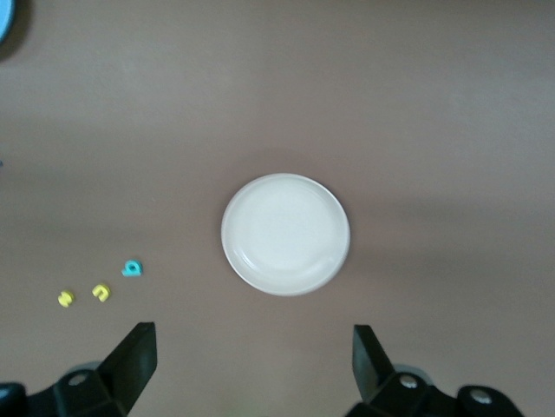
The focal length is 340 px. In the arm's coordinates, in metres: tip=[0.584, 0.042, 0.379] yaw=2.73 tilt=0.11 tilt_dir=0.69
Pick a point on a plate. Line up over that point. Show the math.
Plate: at (286, 236)
Spot straight below the gripper: (282, 196)
Offset right in the image: about 0.005 m
Offset up in the image: about -0.067 m
Image right, in the arm's axes = (cos(yaw), sin(yaw)) = (cos(2.73), sin(2.73)) = (-0.916, 0.400)
Image up, in the arm's axes = (-sin(yaw), cos(yaw)) = (-0.400, -0.916)
Move = offset right * image right + offset up * image up = 0.005 * (-0.916, 0.400) + (-0.067) * (-0.400, -0.916) = (0.022, 0.063) m
Target = tip + move = (0.584, 0.042) + (0.022, 0.063) = (0.606, 0.105) m
Length of the move = sqrt(0.022^2 + 0.063^2) = 0.067 m
Lined up already (within 0.02 m)? 0.067 >= 0.02, so no
